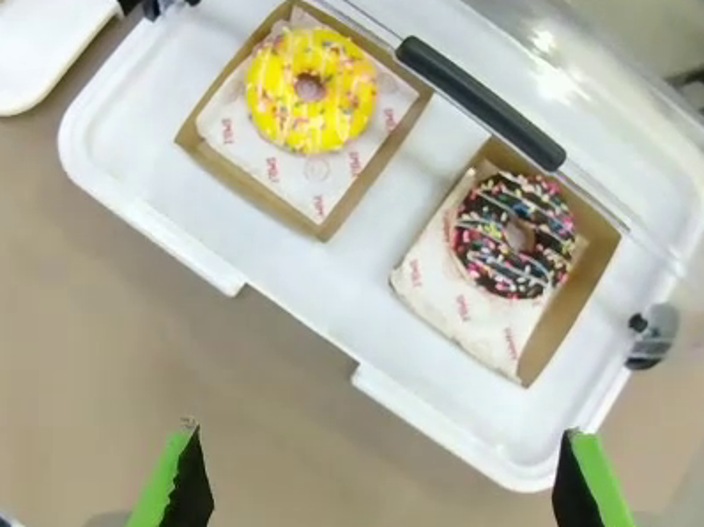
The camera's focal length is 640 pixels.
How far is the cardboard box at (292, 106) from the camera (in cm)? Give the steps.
True size ≈ 13.4 cm
Edge pixels: (231, 60), (379, 172)
Size in the image = √((379 − 231)² + (172 − 60)²) = 186 px
Distance from the camera = focal length × true size / size in the image = 640 × 13.4 / 186 = 46.1 cm
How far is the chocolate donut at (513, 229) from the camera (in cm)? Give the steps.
True size ≈ 8.8 cm
Edge pixels: (513, 175), (513, 297)
Size in the image = 297 − 175 = 122 px
Distance from the camera = focal length × true size / size in the image = 640 × 8.8 / 122 = 46.2 cm
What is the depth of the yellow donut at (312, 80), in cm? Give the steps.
True size ≈ 9.1 cm
Edge pixels: (246, 91), (375, 91)
Size in the image = 375 − 246 = 129 px
Distance from the camera = focal length × true size / size in the image = 640 × 9.1 / 129 = 45.1 cm
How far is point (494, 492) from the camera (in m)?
0.472
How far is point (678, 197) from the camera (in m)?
0.307
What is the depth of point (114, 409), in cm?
43.8
